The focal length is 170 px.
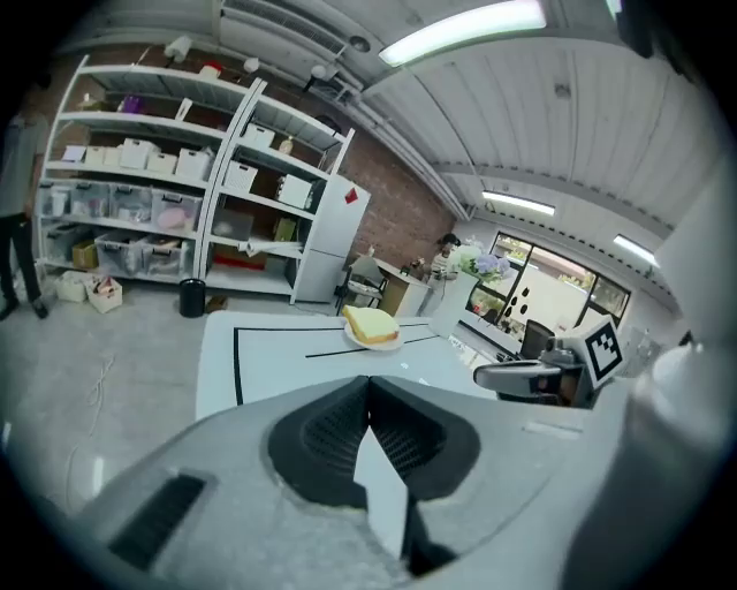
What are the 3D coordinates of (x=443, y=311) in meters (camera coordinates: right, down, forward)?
(0.268, 0.077, 0.582)

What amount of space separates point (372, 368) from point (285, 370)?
0.154 metres

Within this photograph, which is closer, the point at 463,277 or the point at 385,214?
the point at 463,277

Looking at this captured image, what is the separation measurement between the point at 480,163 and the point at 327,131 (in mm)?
2449

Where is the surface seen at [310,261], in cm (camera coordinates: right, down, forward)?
(-63.6, -32.2, 186.2)

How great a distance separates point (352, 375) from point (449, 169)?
3.695 metres

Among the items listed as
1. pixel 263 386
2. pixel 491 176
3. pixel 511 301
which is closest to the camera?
pixel 263 386

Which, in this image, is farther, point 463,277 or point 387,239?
point 387,239

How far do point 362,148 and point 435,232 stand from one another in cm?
269.7

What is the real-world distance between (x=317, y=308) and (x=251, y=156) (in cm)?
185.1

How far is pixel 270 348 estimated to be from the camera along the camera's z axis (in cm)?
25.0

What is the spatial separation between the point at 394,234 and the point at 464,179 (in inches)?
73.96

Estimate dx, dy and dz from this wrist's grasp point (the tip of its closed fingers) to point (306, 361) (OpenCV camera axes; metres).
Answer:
(-0.106, 0.061, 0.150)

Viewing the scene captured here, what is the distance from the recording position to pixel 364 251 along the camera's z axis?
3016 millimetres

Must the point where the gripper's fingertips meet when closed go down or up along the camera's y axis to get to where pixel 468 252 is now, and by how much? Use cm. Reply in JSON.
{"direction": "up", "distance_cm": 17.3}

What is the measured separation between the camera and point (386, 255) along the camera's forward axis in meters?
3.381

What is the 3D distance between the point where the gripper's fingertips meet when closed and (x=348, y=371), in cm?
18.8

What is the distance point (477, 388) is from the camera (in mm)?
344

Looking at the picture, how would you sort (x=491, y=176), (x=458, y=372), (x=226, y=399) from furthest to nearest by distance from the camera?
(x=491, y=176) → (x=458, y=372) → (x=226, y=399)

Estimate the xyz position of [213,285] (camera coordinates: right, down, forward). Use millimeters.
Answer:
(-1441, -45, 1316)

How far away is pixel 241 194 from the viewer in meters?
1.176

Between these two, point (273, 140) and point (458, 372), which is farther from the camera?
point (273, 140)

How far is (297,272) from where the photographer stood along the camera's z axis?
1787 mm

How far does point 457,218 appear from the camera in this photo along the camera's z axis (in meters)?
4.377

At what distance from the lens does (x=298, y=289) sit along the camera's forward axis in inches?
76.16

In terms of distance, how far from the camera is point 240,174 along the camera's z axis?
1.090m

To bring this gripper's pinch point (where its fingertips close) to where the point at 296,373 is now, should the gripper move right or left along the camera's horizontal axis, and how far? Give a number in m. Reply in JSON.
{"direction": "left", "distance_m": 0.111}
